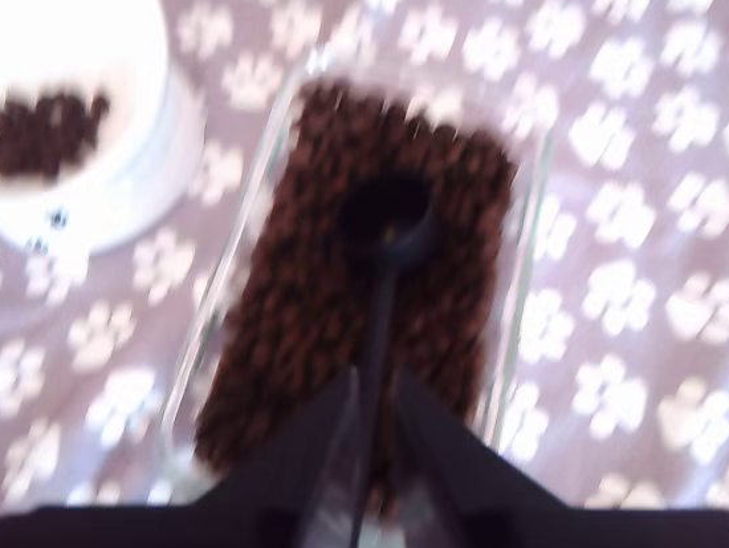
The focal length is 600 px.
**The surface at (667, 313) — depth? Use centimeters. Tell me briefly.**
Maybe 28.2 centimeters.

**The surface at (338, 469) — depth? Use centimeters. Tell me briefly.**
Maybe 10.2 centimeters.

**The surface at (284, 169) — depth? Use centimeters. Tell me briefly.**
Maybe 26.0 centimeters.

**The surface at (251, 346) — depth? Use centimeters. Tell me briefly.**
Maybe 23.6 centimeters.

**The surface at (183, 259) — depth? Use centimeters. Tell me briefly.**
Maybe 29.5 centimeters.

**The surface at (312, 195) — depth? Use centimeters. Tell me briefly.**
Maybe 25.8 centimeters.

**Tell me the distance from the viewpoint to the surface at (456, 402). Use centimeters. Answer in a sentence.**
The camera is 22.8 centimeters from the surface at (456, 402).

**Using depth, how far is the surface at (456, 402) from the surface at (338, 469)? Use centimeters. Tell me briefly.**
13.3 centimeters

